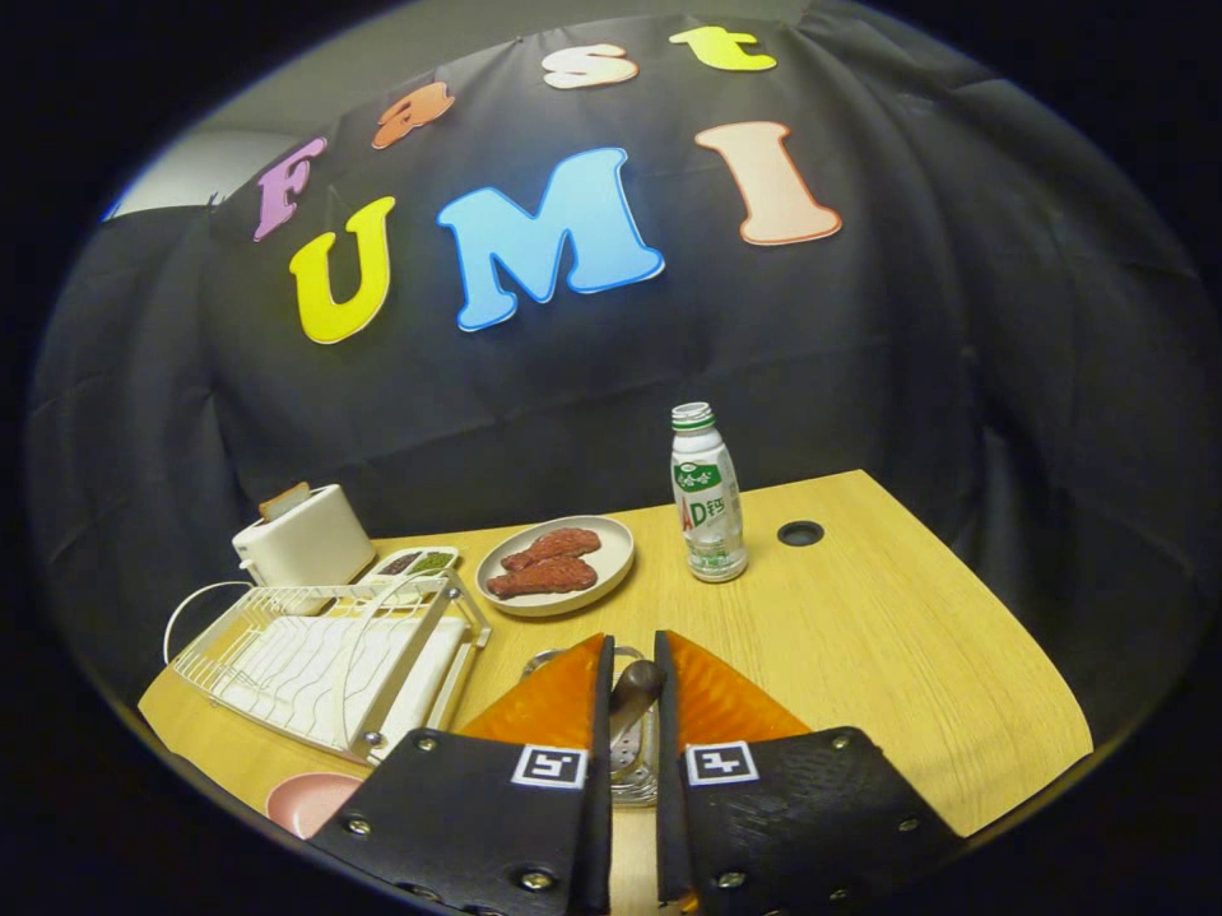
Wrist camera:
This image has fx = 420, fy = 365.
**distance camera the white toaster**
18.2 in

**distance camera the dish rack @ <335, 659>**
13.1 in

**distance camera the bottle**
13.8 in

**Next, the distance between the bottle @ <704, 468> and the dish rack @ <335, 659>.**
18.5 in

**teleop here, will the bottle fit between the pads at 1 in open? (Y/N)**
N

